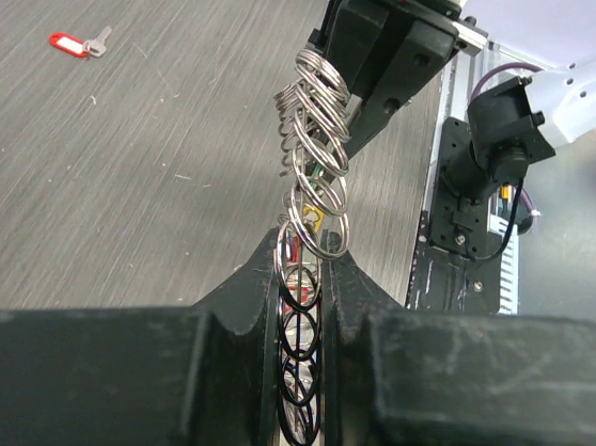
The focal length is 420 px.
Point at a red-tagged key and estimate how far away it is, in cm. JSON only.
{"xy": [66, 43], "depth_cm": 48.7}
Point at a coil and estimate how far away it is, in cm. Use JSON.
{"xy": [311, 105], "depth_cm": 11.5}
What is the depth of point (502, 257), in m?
0.497
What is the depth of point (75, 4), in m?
0.521
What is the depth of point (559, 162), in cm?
60.0
